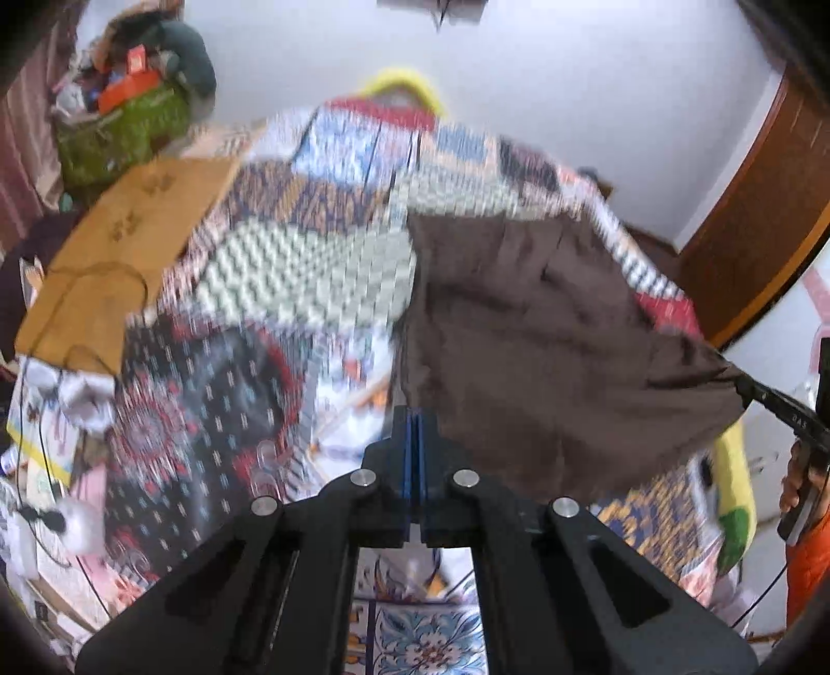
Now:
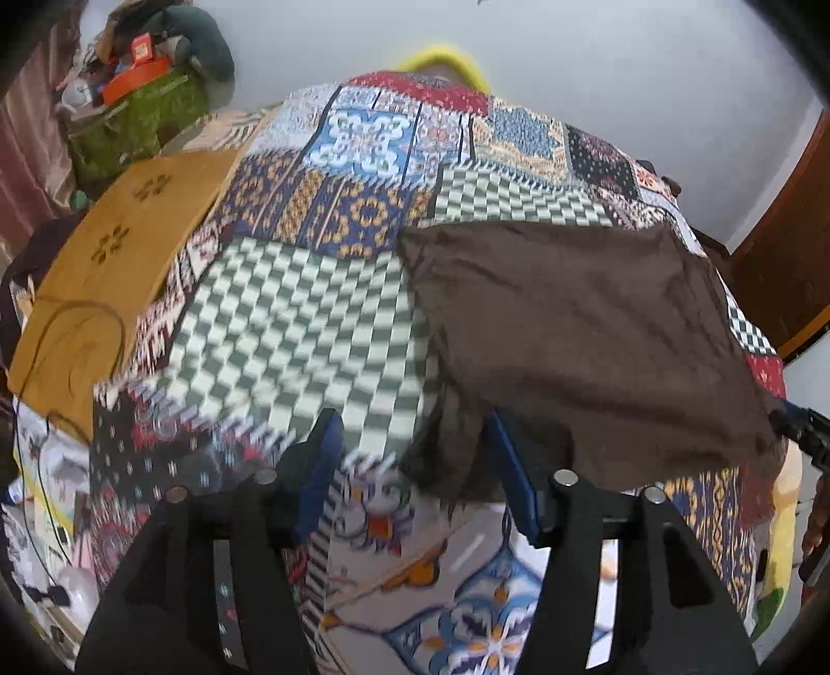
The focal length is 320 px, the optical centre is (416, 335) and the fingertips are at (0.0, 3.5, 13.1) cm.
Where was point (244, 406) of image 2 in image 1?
[260, 314]
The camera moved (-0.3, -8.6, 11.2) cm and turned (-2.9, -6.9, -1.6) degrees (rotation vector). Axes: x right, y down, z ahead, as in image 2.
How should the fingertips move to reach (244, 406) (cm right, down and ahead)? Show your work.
In image 1: (260, 314)
Lens distortion: too large to triangulate
Depth: about 17.9 cm
Right of the camera: about -11.0 cm
Down from the camera: about 4.6 cm
From the fingertips = (right, down, depth) - fingertips = (-11.0, 4.6, 17.9) - (0.0, 3.5, 13.1) = (-11.0, 1.1, 4.8) cm
Is that point where the fingertips would close? no
